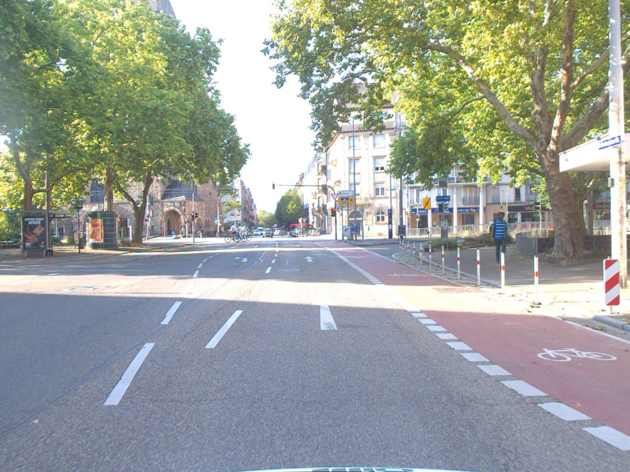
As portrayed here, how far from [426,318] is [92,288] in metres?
8.95

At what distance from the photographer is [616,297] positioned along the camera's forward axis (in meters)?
12.4

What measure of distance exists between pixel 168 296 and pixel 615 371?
9.44 meters

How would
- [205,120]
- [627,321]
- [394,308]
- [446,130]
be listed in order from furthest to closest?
[205,120]
[446,130]
[394,308]
[627,321]

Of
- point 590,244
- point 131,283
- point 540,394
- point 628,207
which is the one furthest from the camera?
point 590,244

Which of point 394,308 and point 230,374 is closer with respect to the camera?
point 230,374

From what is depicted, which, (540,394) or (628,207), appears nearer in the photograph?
(540,394)

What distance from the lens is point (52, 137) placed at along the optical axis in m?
33.2

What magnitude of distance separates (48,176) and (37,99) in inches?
478

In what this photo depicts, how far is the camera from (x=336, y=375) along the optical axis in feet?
21.6

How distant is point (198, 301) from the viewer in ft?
42.1

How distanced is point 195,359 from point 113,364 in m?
0.88

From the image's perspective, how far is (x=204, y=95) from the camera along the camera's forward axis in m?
52.8

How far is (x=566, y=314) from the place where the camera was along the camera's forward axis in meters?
10.9

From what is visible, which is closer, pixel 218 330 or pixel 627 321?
pixel 218 330

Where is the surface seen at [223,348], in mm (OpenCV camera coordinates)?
(-1131, 1325, 7865)

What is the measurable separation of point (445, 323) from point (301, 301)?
3601 mm

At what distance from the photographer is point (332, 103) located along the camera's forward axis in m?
27.7

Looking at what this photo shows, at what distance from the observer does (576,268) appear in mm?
19028

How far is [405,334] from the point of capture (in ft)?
29.2

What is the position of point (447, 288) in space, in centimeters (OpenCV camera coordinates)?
(323, 121, 1548)

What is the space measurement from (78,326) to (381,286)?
8.15 m

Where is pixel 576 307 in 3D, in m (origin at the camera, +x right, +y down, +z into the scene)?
(4.76, 1.25, 11.48)
